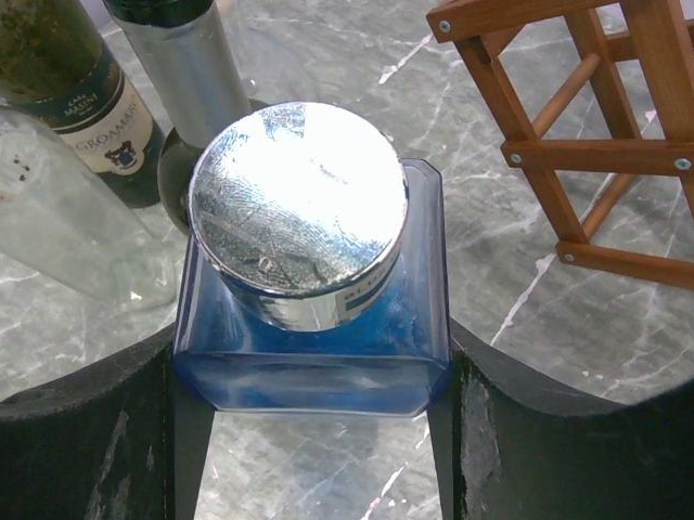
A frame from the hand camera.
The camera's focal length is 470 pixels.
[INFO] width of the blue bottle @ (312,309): 5.8 cm.
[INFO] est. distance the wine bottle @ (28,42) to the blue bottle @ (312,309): 27.4 cm.
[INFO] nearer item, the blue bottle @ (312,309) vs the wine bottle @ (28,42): The blue bottle.
